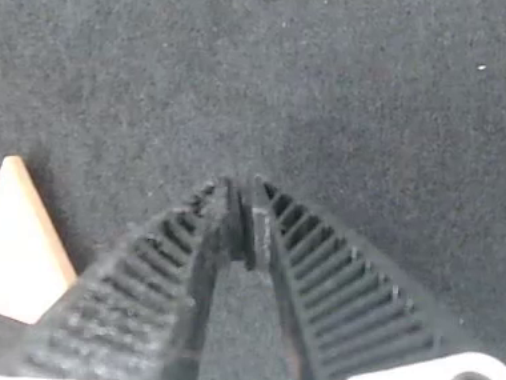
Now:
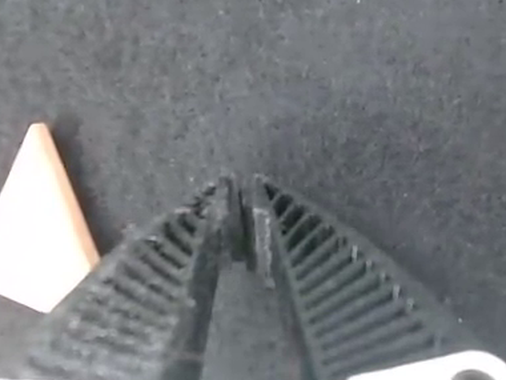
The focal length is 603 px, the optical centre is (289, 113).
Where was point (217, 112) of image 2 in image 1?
[169, 133]
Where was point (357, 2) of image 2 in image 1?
[283, 25]
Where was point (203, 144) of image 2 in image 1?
[158, 162]
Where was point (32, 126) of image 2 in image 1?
[6, 158]
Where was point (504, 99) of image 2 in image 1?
[421, 98]
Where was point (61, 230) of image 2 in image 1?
[38, 248]
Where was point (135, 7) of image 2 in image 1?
[90, 48]
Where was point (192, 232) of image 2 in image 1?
on the gripper
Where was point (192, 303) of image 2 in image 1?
on the gripper
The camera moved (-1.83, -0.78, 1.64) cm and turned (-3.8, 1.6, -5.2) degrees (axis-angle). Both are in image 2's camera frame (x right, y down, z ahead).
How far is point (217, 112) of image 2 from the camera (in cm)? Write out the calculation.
In image 1: (169, 133)
Lens distortion: small
With the camera's turn undone = (169, 133) rotated by (3.8, -1.6, 5.2) degrees = (152, 81)
Disparity in x = 152 - 217 = -65 px
Pixels from centre = 152 - 289 = -137 px
Depth = (focal length × move right - pixels from centre × move ahead) / disparity = (603 × (-1.83) - (-137) × 1.64) / (-65) = (-1103.49 - (-224.68)) / (-65) = -878.81 / (-65) = 13.5 cm
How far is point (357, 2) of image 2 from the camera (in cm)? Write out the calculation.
In image 1: (283, 25)
Lens distortion: small
With the camera's turn undone = (283, 25) rotated by (3.8, -1.6, 5.2) degrees = (276, -17)
Disparity in x = 276 - 357 = -81 px
Pixels from centre = 276 - 289 = -13 px
Depth = (focal length × move right - pixels from centre × move ahead) / disparity = (603 × (-1.83) - (-13) × 1.64) / (-81) = (-1103.49 - (-21.32)) / (-81) = -1082.17 / (-81) = 13.4 cm
